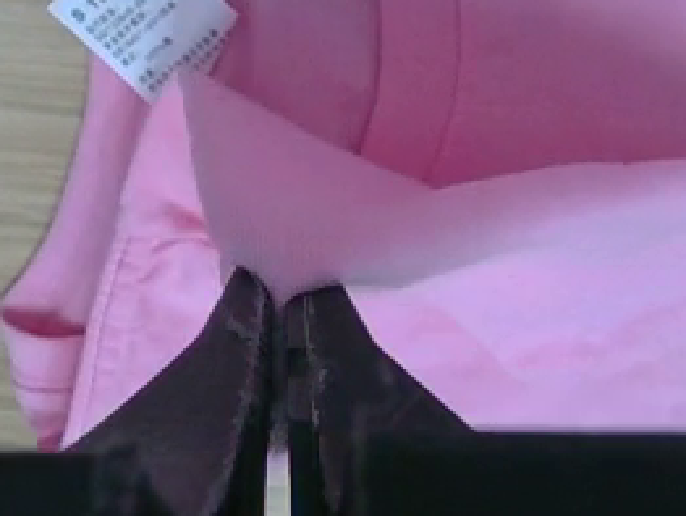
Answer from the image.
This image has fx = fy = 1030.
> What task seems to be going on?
The gripper seems to be handling a pink garment, perhaps to fold or spread it.
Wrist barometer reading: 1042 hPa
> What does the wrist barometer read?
The wrist barometer reads 1042 hPa.
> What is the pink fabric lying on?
The pink fabric is lying on a light wood-grain surface.
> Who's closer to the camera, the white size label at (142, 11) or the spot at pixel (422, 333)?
white size label at (142, 11)
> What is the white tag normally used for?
Showing size and care information
